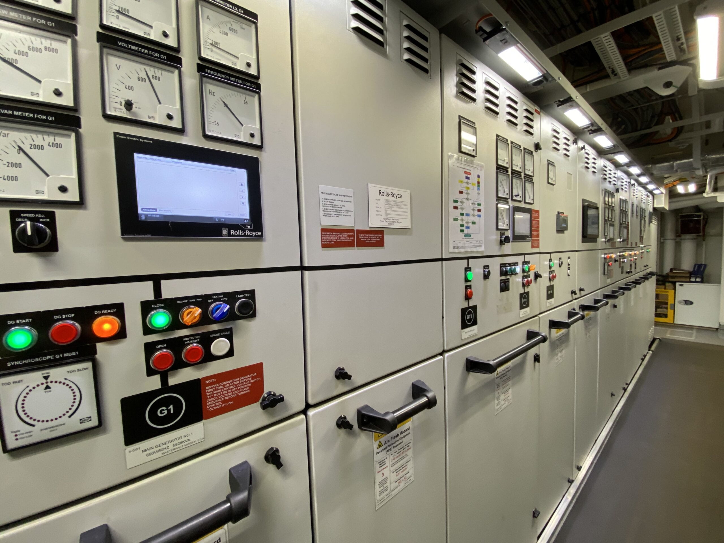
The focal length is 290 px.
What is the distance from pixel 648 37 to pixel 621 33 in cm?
21

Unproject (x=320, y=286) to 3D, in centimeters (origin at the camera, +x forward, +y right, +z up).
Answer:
(78, -11, -4)

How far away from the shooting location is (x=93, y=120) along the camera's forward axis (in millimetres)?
496

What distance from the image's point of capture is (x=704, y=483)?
2260 mm

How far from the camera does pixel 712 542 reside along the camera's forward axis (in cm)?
181

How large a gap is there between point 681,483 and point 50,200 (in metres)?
3.91

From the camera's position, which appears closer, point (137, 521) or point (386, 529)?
point (137, 521)

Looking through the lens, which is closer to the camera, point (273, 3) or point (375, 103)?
point (273, 3)

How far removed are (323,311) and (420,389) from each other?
482 mm

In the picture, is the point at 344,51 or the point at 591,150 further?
the point at 591,150

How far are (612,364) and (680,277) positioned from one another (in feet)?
19.0

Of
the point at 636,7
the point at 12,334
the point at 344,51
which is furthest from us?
the point at 636,7

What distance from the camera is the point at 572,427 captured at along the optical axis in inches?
85.7

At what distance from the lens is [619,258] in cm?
319

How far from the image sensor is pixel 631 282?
11.5 feet

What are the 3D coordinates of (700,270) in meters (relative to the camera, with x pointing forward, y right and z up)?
(6.32, 7.36, 0.02)

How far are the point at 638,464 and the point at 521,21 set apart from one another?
3639 mm

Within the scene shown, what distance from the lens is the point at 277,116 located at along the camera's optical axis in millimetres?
704

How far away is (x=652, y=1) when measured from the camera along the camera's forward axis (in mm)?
2068

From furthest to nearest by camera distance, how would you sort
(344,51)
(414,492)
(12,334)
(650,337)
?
1. (650,337)
2. (414,492)
3. (344,51)
4. (12,334)

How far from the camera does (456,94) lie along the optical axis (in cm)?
119

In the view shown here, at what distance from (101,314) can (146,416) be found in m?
0.21

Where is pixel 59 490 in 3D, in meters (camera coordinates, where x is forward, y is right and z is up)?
(0.48, -0.49, -0.36)
